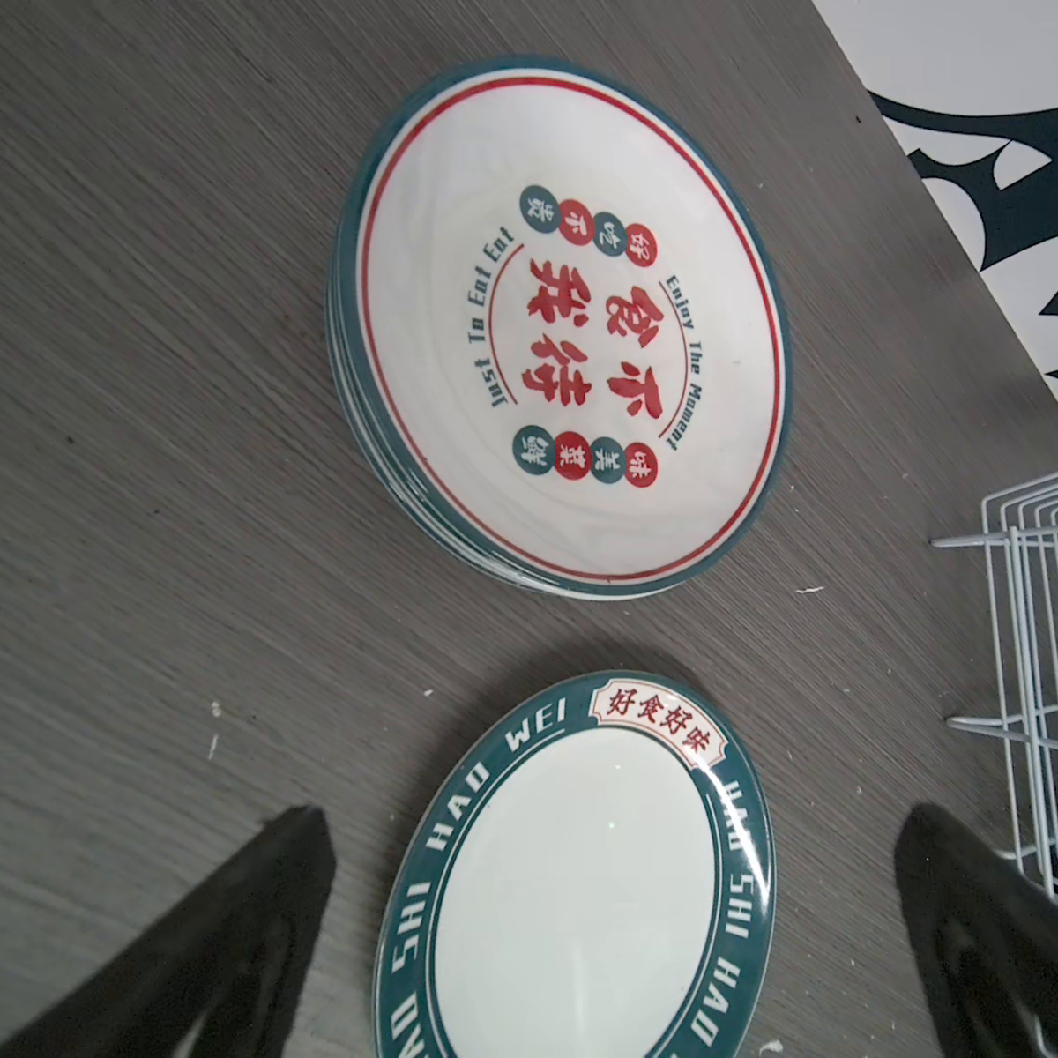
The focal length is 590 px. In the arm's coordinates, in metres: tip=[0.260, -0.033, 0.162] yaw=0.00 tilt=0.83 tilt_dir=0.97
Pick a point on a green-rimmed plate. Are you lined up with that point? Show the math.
Green-rimmed plate: pixel (581, 915)
Going straight down, the gripper lands at: (390, 723)
Offset right in the picture: about 0.082 m
Offset up in the picture: about -0.079 m
Picture right, in the arm's axes = (cos(yaw), sin(yaw)) = (cos(0.00), sin(0.00)) = (1.000, 0.000)
Picture up, in the arm's axes = (-sin(yaw), cos(yaw)) = (0.000, 1.000)
Move = offset right * picture right + offset up * picture up = 0.082 * (1.000, 0.000) + (-0.079) * (0.000, 1.000) = (0.082, -0.079) m
Target = tip + move = (0.260, -0.033) + (0.082, -0.079) = (0.342, -0.112) m
Distance to move = sqrt(0.082^2 + (-0.079)^2) = 0.114 m
Lined up (within 0.02 m)? 0.114 >= 0.02, so no
